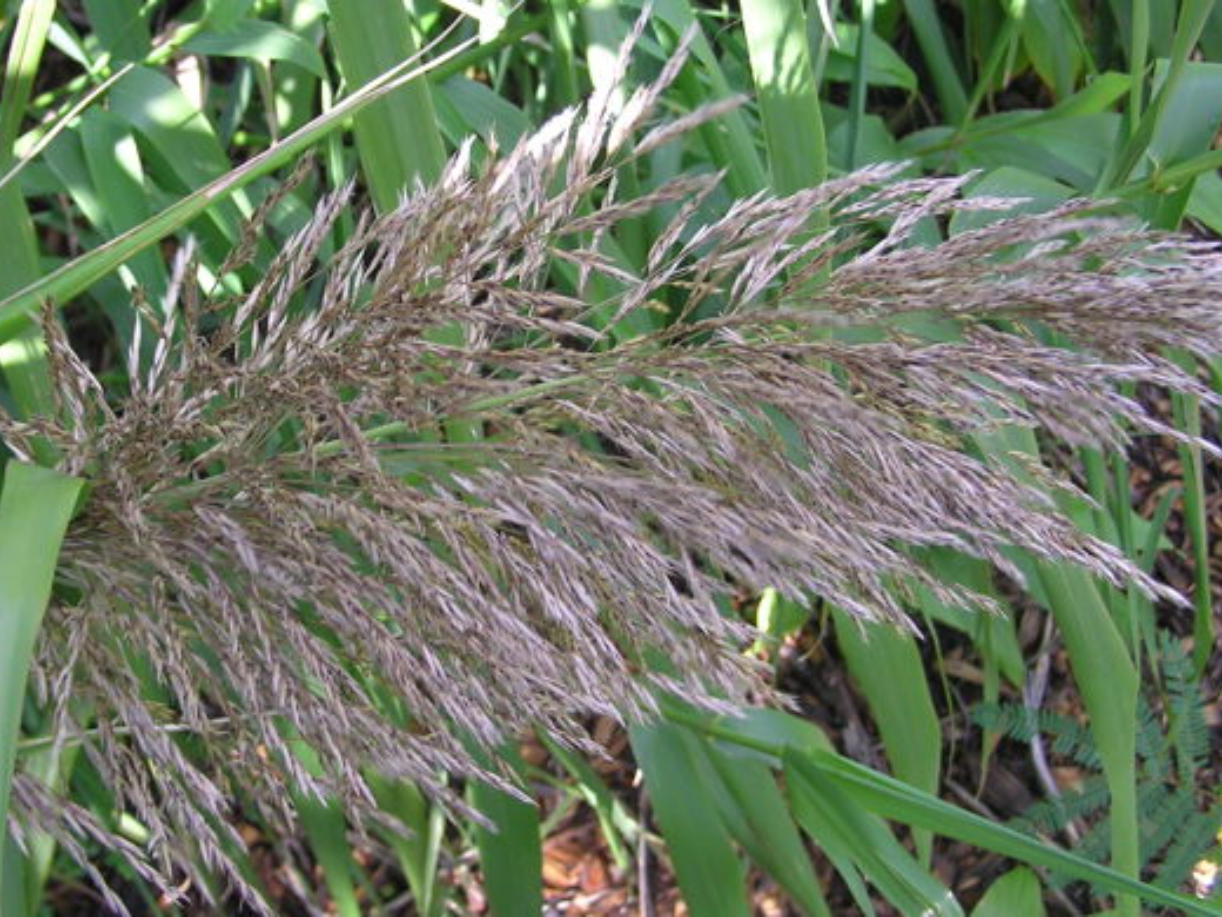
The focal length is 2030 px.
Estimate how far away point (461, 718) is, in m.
0.41
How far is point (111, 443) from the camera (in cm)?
39.8
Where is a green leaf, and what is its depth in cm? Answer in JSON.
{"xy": [896, 701], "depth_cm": 53.4}
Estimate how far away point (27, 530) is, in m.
0.37
